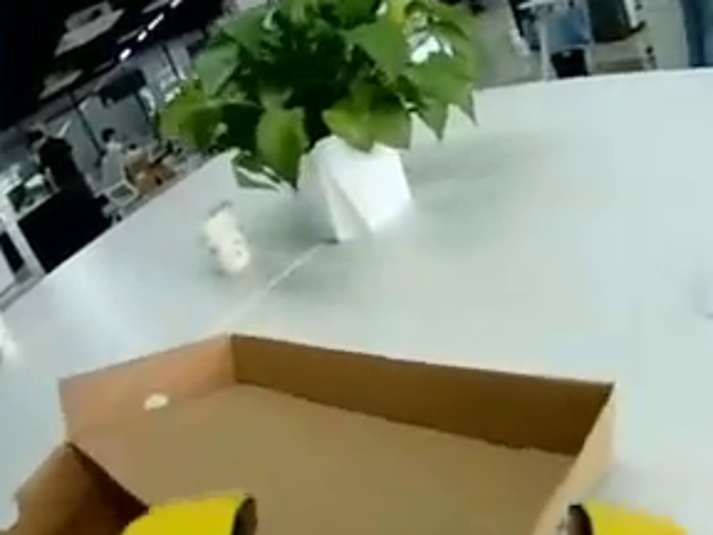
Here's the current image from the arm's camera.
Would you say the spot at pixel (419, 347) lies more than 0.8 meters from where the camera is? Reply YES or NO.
NO
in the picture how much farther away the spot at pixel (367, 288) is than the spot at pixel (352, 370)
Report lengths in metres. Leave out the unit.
0.185
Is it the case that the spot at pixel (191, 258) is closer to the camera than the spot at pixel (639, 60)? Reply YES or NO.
YES
